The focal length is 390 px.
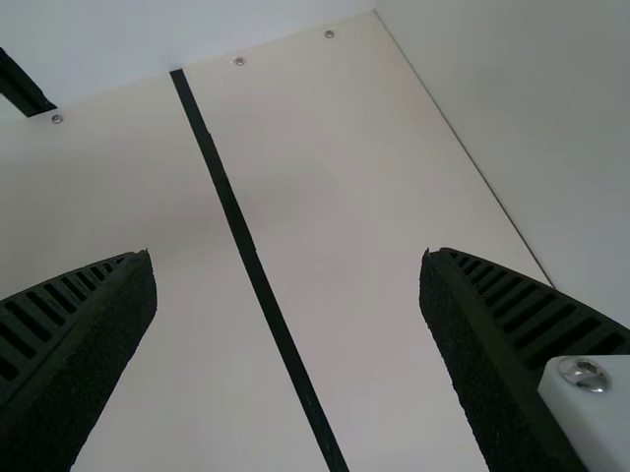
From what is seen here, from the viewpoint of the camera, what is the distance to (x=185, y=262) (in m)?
0.447

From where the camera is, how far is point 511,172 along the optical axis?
17.77 inches

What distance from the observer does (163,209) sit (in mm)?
468

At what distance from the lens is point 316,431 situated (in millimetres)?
391

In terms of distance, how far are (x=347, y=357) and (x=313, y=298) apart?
0.242ft

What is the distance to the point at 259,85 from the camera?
536 mm

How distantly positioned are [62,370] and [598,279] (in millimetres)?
465

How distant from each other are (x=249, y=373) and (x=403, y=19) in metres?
0.502

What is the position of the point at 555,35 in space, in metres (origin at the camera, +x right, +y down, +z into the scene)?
(0.214, -0.178, 0.341)

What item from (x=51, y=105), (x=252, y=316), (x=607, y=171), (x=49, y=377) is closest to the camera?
(x=49, y=377)

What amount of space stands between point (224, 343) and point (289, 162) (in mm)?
233

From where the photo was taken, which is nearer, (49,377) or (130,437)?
(49,377)

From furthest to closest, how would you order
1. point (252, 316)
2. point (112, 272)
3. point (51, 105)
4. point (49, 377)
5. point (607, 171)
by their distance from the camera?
point (51, 105), point (252, 316), point (607, 171), point (112, 272), point (49, 377)

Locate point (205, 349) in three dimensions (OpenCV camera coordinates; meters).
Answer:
(-0.119, 0.123, 0.414)

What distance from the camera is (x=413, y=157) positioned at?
50.4 centimetres

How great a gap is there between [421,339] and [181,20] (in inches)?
18.96

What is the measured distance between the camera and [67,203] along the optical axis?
46.8 cm

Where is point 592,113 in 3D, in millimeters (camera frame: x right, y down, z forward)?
(242, -107, 335)

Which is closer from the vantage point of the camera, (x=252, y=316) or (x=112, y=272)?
(x=112, y=272)

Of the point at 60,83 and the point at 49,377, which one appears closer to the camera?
the point at 49,377

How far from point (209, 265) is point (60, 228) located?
7.34 inches

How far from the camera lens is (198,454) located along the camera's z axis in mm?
379

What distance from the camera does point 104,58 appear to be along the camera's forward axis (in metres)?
0.481
